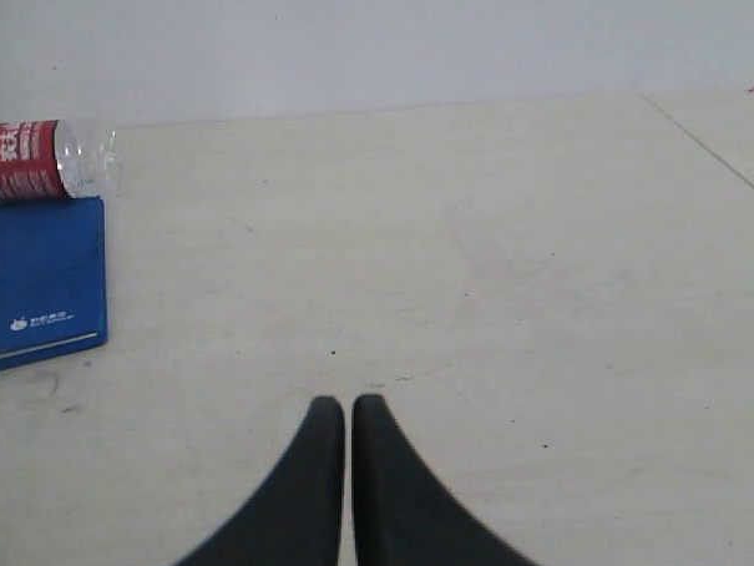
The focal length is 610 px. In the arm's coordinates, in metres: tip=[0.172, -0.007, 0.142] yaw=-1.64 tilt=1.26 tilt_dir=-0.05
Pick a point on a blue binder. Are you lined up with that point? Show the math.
Blue binder: at (29, 258)
Going straight down, the gripper lands: below the image
Offset right in the image ≈ -0.232 m
Offset up in the image ≈ 0.273 m
Image right, in the arm's axes = (cos(yaw), sin(yaw)) = (cos(-1.64), sin(-1.64)) = (-0.069, -0.998)
Image up, in the arm's axes = (-sin(yaw), cos(yaw)) = (0.998, -0.069)
Move = offset right · image right + offset up · image up = -0.232 · (-0.069, -0.998) + 0.273 · (0.998, -0.069) = (0.288, 0.213) m
Goal = tip + move = (0.172, -0.007) + (0.288, 0.213) = (0.460, 0.206) m
Distance to move = √(0.288² + 0.213²) = 0.358 m
Lined up (within 0.02 m)? 0.358 ≥ 0.02, so no
